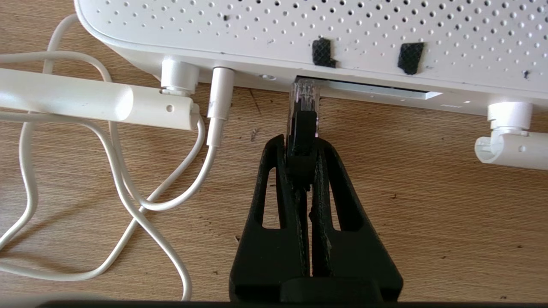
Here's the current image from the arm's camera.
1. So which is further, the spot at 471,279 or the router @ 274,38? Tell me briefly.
The spot at 471,279, it's more distant.
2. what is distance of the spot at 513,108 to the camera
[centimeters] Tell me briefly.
The camera is 12.5 cm from the spot at 513,108.
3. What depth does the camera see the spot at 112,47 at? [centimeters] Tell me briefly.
Roughly 11.2 cm.
